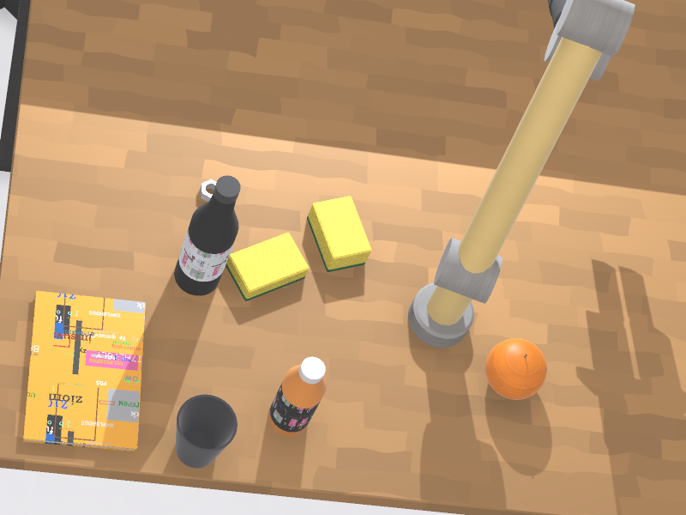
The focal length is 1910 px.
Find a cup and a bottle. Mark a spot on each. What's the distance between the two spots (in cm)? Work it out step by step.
Cup: pixel (203, 429), depth ≈ 237.3 cm
Bottle: pixel (297, 397), depth ≈ 231.2 cm
Offset in the image plane ≈ 12.7 cm
Depth offset = 237.3 - 231.2 = 6.1 cm
Straight-line distance = √(offset in the image plane² + depth offset²) = √(12.7² + 6.1²) = 14.1 cm
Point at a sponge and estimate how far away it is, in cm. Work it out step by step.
Location: (339, 233)
Edges: (326, 201), (351, 266)
Size in the image = √((351 - 326)² + (266 - 201)²) = 70 px
True size ≈ 9.4 cm
Distance from the camera = focal length · true size / size in the image = 1910 · 9.4 / 70 = 256.5 cm
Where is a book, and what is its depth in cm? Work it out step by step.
Location: (85, 372)
Edges: (29, 366), (141, 376)
Size in the image = √((141 - 29)² + (376 - 366)²) = 112 px
True size ≈ 13.9 cm
Distance from the camera = focal length · true size / size in the image = 1910 · 13.9 / 112 = 237.0 cm
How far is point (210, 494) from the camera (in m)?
3.257
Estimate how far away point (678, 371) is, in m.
2.585
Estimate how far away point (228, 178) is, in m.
2.292
